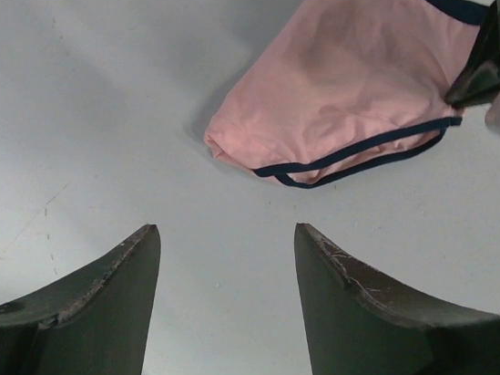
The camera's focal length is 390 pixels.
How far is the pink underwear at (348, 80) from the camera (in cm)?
31.5
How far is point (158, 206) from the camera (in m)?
0.303
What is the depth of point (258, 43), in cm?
32.2
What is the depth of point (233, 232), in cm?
30.2
